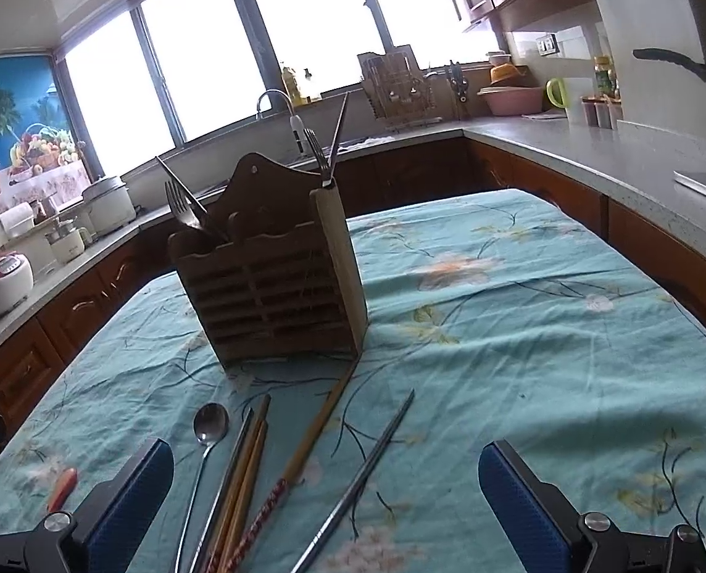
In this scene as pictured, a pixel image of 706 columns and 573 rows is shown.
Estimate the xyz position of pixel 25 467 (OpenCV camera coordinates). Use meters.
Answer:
(-0.342, 0.178, 0.251)

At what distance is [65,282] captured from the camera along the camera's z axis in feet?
3.20

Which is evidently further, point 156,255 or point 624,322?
point 156,255

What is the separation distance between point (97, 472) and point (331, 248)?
0.876 feet

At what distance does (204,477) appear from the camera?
0.710 ft

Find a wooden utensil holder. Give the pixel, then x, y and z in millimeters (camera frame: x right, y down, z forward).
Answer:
(266,293), at (-66, 5, 289)

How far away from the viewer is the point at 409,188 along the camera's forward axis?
1295mm

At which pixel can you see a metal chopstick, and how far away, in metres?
(324, 532), 0.164 metres

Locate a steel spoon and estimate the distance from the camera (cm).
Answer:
[191, 495], 20.0 cm

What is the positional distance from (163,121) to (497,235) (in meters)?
2.04

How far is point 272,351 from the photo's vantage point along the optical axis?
1.026 feet

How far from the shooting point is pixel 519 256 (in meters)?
0.38

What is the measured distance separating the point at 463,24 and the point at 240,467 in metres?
1.90

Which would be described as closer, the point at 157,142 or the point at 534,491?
the point at 534,491

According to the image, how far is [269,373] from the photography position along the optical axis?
30.6 centimetres

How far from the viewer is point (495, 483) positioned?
0.09 m

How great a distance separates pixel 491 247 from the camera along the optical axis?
0.41 meters

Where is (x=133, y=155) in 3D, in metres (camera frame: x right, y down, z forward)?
(-1.268, -0.819, 1.890)

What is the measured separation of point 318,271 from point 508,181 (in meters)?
0.80

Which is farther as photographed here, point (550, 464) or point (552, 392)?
point (552, 392)
